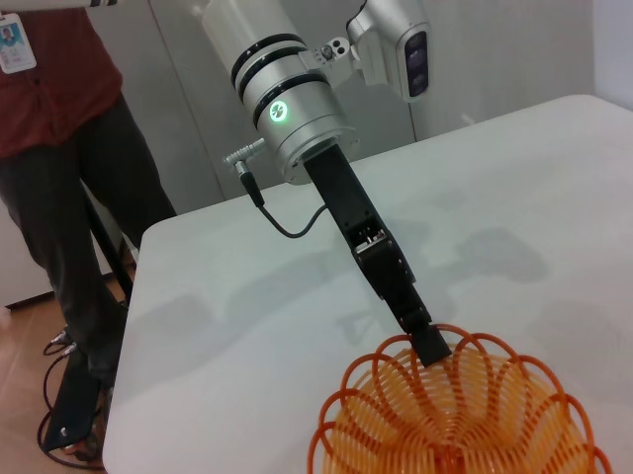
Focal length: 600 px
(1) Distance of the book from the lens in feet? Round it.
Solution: Not found
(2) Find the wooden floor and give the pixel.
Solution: (25, 396)
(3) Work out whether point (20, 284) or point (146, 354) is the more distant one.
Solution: point (20, 284)
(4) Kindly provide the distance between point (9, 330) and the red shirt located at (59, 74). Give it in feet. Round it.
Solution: 4
